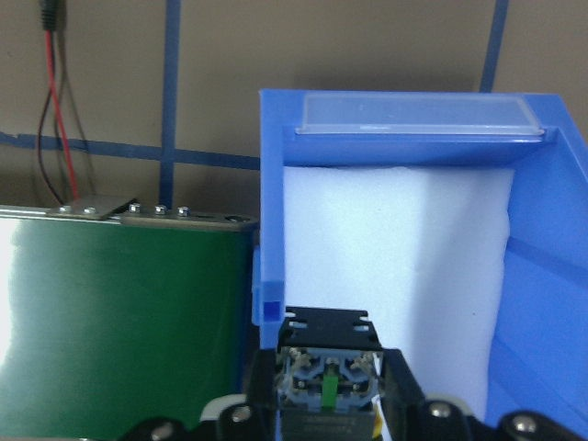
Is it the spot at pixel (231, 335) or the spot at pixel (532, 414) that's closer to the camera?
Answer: The spot at pixel (532, 414).
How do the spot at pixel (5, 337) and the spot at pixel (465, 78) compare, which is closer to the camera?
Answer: The spot at pixel (5, 337).
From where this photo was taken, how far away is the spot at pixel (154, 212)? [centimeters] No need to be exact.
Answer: ~27 centimeters.
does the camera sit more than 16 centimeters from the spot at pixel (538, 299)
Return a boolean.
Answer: True
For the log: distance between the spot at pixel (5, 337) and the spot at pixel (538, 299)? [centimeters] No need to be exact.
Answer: ~35 centimeters.
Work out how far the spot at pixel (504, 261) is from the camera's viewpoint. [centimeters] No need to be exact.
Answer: ~32 centimeters.
